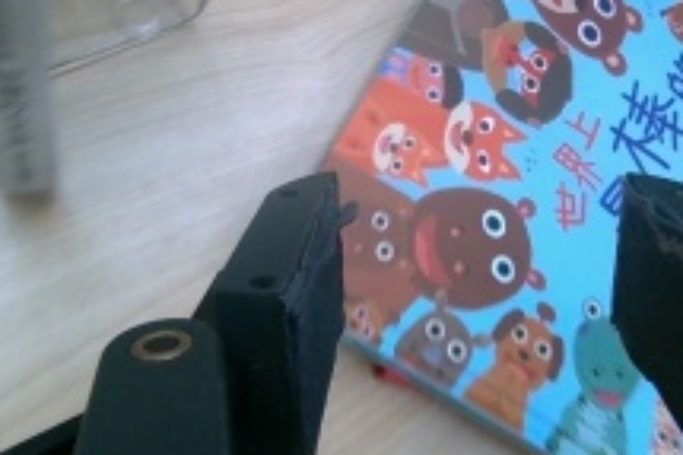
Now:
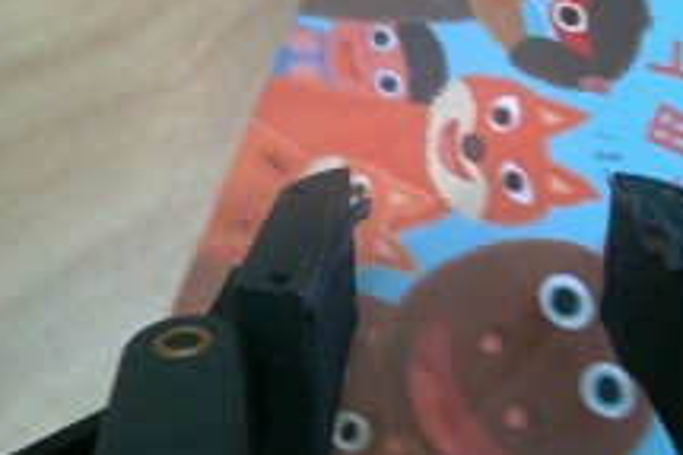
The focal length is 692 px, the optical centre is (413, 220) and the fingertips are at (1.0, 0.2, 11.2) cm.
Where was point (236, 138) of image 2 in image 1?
[347, 99]
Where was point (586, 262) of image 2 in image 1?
[508, 208]
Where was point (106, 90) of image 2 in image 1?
[279, 54]
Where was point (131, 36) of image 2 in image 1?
[296, 28]
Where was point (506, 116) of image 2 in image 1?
[486, 126]
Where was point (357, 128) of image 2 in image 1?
[414, 112]
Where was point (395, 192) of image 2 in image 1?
[425, 149]
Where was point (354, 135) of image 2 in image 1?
[412, 115]
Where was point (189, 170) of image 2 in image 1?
[317, 109]
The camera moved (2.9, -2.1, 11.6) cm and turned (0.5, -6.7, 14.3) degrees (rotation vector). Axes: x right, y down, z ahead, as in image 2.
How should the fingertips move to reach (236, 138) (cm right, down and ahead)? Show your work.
Match in image 1: (347, 99)
Lens distortion: small
Without the rotation = (347, 99) rotated by (-0.5, 6.7, -14.3) degrees = (400, 116)
Parallax in x = 400 − 236 = 164 px
Pixels from centre = 400 − 413 = -13 px
Depth = (focal length × move right − pixels from centre × move ahead) / parallax = (692 × 2.9 − (-13) × 11.6) / 164 = (2006.8 − (-150.8)) / 164 = 2157.6 / 164 = 13.2 cm
Right of the camera = (x − centre x) × depth / focal length = (236 − 413) × 13.2 / 692 = -3.4 cm
Down from the camera = (y − centre y) × depth / focal length = (138 − 220) × 13.2 / 692 = -1.6 cm
From the fingertips = (right, down, depth) − fingertips = (-3.4, -1.6, 13.2) − (1.0, 0.2, 11.2) = (-4.4, -1.8, 2.0) cm
Between the fingers? no
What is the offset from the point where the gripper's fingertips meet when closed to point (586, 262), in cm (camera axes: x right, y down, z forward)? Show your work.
Match in image 1: (508, 208)
Lens distortion: small
Without the rotation = (508, 208) rotated by (-0.5, 6.7, -14.3) degrees = (586, 180)
Parallax in y = 180 − 262 = -82 px
Pixels from centre = 180 − 220 = -40 px
Depth = (focal length × move down − pixels from centre × move ahead) / parallax = (692 × (-2.1) − (-40) × 11.6) / (-82) = (-1453.2 − (-464)) / (-82) = -989.2 / (-82) = 12.1 cm
Right of the camera = (x − centre x) × depth / focal length = (586 − 413) × 12.1 / 692 = 3.0 cm
Down from the camera = (y − centre y) × depth / focal length = (262 − 220) × 12.1 / 692 = 0.7 cm
From the fingertips = (right, down, depth) − fingertips = (3.0, 0.7, 12.1) − (1.0, 0.2, 11.2) = (2.0, 0.5, 0.9) cm
Between the fingers? maybe
